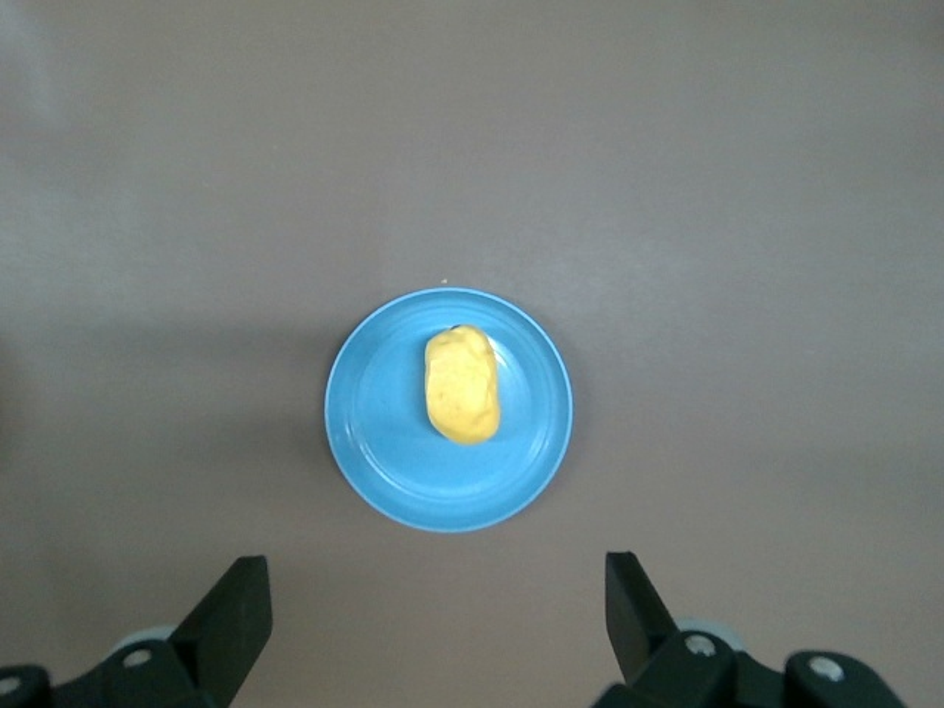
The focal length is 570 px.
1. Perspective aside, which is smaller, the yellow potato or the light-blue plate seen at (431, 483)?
The yellow potato.
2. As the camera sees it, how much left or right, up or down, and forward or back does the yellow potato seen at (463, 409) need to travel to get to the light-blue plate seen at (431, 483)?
Left: 0.028 metres; down: 0.065 metres; forward: 0.044 metres.
